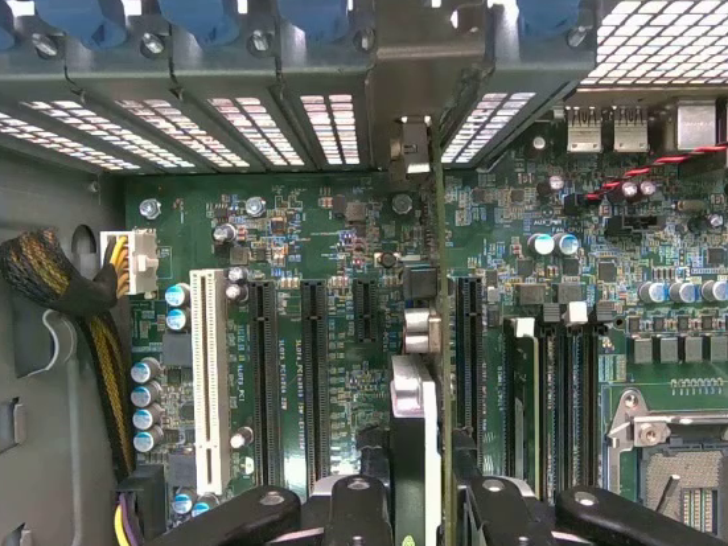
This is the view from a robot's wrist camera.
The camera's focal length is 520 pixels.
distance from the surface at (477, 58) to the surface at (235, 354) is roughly 15.5 centimetres
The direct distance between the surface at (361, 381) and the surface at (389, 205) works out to 7.2 centimetres.
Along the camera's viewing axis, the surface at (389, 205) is 21.0 centimetres out.
